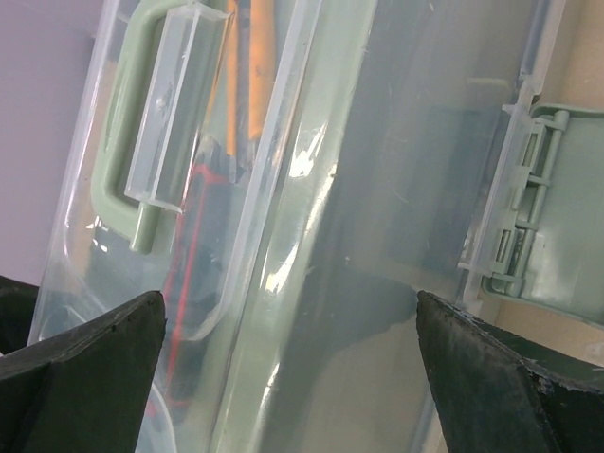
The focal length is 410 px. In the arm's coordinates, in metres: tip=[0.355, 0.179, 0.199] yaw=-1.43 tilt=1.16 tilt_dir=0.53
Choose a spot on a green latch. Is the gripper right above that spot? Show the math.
Green latch: at (588, 218)
Going straight down, the gripper lands at: (289, 305)
Error right in the picture ≈ 0.084 m
Error up in the picture ≈ 0.037 m
Picture right, in the arm's axes = (cos(yaw), sin(yaw)) = (cos(-1.43), sin(-1.43)) = (0.140, -0.990)
Picture up, in the arm's axes = (-sin(yaw), cos(yaw)) = (0.990, 0.140)
Move = error right × picture right + error up × picture up = 0.084 × (0.140, -0.990) + 0.037 × (0.990, 0.140) = (0.048, -0.078) m
New position = tip + move = (0.355, 0.179) + (0.048, -0.078) = (0.403, 0.101) m
Distance to move = √(0.048² + (-0.078)²) = 0.092 m
Lined up (within 0.02 m)? 0.092 ≥ 0.02, so no
